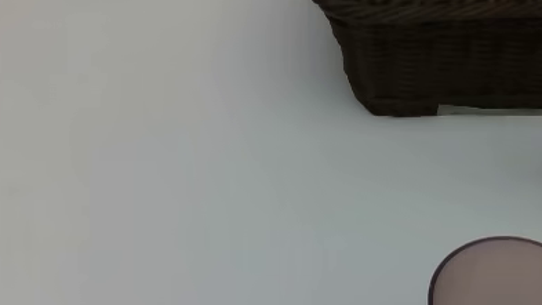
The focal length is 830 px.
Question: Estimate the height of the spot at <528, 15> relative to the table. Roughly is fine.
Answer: 0.09 metres.

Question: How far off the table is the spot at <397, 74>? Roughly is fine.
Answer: 0.04 metres.

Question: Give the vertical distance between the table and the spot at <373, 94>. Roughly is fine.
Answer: 0.02 metres.

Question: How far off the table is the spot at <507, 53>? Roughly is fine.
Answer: 0.06 metres.

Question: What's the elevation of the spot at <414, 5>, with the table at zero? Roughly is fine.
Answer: 0.10 metres.

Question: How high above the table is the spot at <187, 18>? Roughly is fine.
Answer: 0.00 metres.

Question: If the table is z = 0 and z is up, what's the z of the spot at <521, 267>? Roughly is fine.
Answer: 0.08 metres.

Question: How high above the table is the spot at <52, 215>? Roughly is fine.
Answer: 0.00 metres.

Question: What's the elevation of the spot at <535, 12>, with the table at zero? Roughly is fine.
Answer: 0.09 metres.

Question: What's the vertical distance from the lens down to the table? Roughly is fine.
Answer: 0.35 metres.

